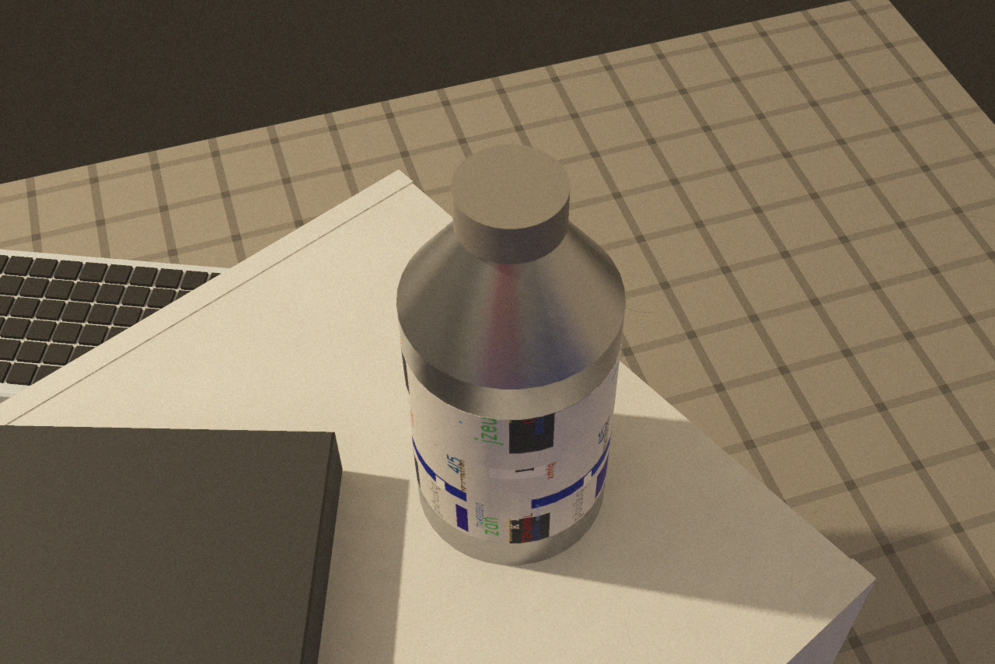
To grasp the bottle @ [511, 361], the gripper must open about six centimetres.
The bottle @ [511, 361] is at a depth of thirty-two centimetres.
